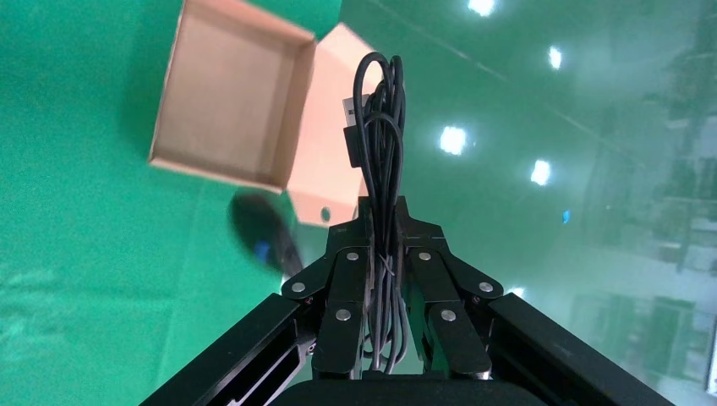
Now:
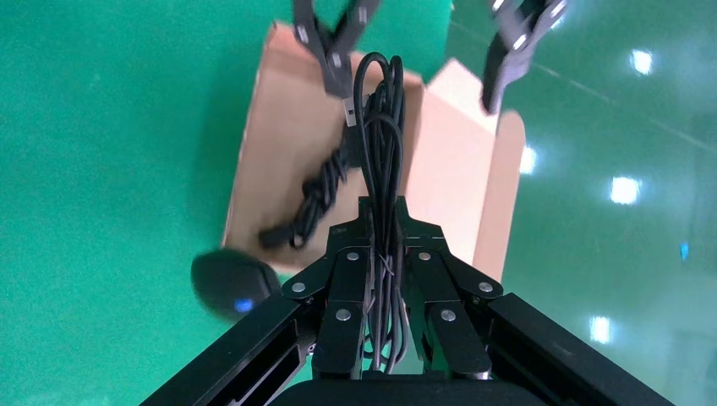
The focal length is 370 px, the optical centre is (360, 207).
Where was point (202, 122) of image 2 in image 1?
[131, 55]
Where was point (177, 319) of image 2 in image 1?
[113, 215]
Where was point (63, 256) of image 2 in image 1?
[10, 155]
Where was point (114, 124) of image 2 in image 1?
[52, 49]
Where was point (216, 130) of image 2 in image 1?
[143, 63]
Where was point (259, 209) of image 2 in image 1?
[182, 130]
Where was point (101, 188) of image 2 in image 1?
[42, 102]
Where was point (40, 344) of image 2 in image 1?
out of view
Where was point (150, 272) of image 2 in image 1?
[88, 175]
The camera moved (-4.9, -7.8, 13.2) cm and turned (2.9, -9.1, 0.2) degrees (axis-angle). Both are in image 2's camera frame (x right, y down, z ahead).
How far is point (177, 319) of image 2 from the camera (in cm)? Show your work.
Same point in image 1: (113, 215)
Lens distortion: small
With the camera's turn undone = (113, 215) rotated by (-2.9, 9.1, -0.2) degrees = (190, 233)
Shift in y = 233 - 319 = -86 px
Pixels from centre = 233 - 207 = 26 px
Depth = (focal length * move down - pixels from centre * move ahead) / shift = (370 * (-7.8) - 26 * 13.2) / (-86) = (-2886 - 343.2) / (-86) = -3229.2 / (-86) = 37.5 cm
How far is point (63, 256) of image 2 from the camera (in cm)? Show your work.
Same point in image 1: (10, 155)
Lens distortion: small
With the camera's turn undone = (10, 155) rotated by (-2.9, 9.1, -0.2) degrees = (109, 180)
Shift in y = 180 - 256 = -76 px
Pixels from centre = 180 - 207 = -27 px
Depth = (focal length * move down - pixels from centre * move ahead) / shift = (370 * (-7.8) - (-27) * 13.2) / (-76) = (-2886 - (-356.4)) / (-76) = -2529.6 / (-76) = 33.3 cm
